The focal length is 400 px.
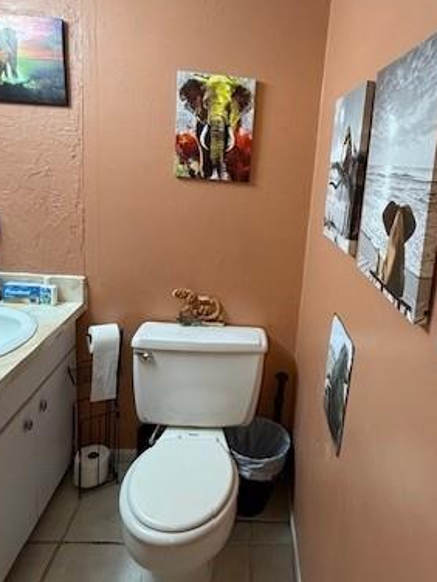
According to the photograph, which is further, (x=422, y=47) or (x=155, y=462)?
(x=155, y=462)

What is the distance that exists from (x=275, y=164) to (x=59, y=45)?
0.96m

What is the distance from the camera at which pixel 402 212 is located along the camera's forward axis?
0.65 meters

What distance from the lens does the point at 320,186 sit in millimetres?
1518

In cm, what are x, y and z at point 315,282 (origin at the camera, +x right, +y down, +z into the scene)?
(38, -4, 152)

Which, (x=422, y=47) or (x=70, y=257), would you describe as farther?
(x=70, y=257)

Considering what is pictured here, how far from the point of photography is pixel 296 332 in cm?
187

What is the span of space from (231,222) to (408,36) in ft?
3.67

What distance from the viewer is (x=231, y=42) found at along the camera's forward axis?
1.51 m

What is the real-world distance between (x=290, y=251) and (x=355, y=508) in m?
1.06

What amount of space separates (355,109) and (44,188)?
1.35 m

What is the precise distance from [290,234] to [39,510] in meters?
1.45

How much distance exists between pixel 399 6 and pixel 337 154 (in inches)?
17.5

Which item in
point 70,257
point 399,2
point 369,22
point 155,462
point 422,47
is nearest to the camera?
point 422,47

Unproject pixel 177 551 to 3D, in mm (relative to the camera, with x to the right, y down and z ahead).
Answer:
(-102, 745, 1322)

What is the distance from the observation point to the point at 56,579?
169cm

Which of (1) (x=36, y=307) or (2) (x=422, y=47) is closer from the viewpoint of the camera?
(2) (x=422, y=47)

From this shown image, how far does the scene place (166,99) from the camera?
63.1 inches

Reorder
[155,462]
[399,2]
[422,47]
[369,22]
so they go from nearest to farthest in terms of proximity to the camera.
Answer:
1. [422,47]
2. [399,2]
3. [369,22]
4. [155,462]

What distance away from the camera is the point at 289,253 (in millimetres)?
1772

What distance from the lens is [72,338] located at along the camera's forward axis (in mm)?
1915

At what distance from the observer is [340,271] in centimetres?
114

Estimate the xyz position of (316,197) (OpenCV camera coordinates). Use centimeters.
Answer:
(41, -39, 157)
